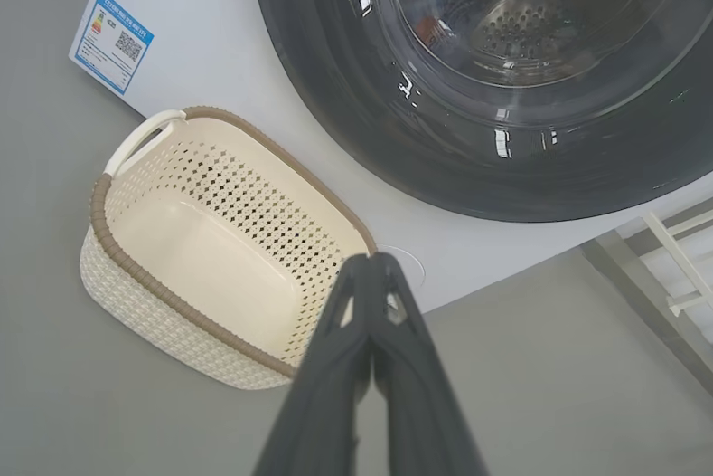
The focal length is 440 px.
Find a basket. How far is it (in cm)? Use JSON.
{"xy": [224, 237], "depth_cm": 55.2}
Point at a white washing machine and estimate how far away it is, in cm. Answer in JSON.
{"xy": [530, 44], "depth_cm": 39.7}
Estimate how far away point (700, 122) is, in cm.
36.1
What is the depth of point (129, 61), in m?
0.482
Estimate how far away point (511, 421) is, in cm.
76.3
